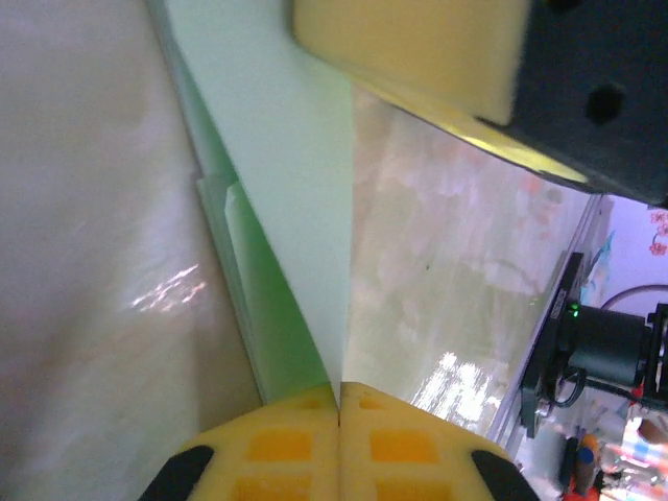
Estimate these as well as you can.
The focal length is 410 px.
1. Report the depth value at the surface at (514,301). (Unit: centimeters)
24.9
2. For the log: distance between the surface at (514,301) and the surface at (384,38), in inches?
8.7
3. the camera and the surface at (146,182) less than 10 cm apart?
Yes.
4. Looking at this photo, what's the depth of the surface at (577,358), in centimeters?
34.2
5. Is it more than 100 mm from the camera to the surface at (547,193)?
Yes.
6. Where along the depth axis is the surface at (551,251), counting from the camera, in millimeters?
326
